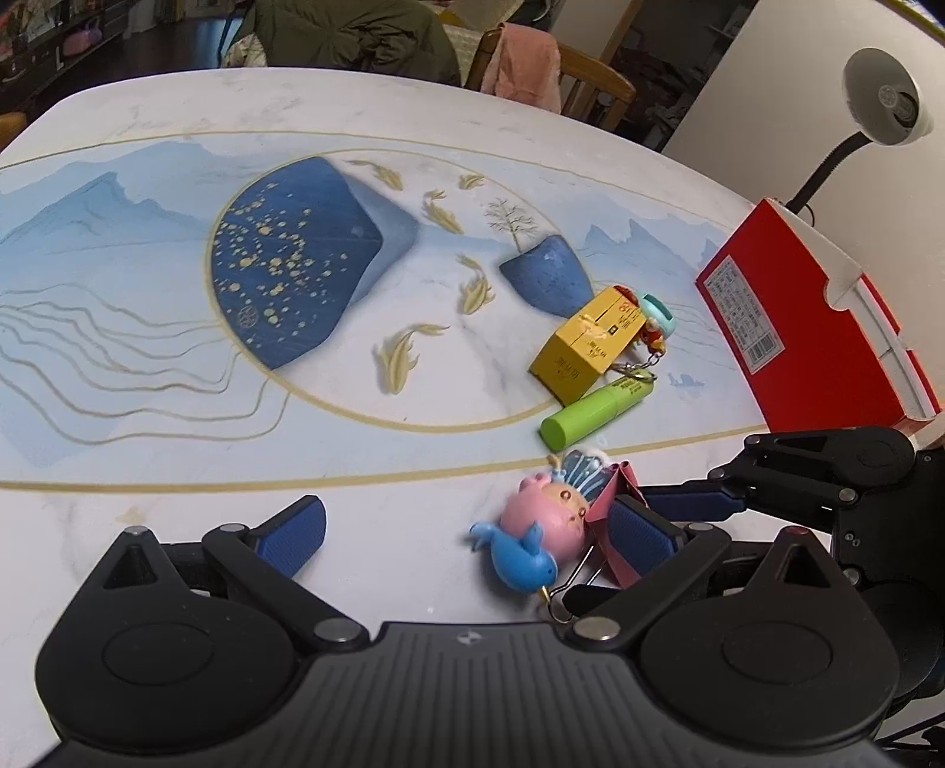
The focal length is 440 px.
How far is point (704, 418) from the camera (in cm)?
26.7
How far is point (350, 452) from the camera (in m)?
0.180
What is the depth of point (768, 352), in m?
0.293
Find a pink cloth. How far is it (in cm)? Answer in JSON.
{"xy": [523, 73], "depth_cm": 88.2}
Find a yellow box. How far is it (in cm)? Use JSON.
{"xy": [589, 342], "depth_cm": 21.5}
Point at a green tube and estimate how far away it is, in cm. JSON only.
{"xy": [605, 403], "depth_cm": 22.0}
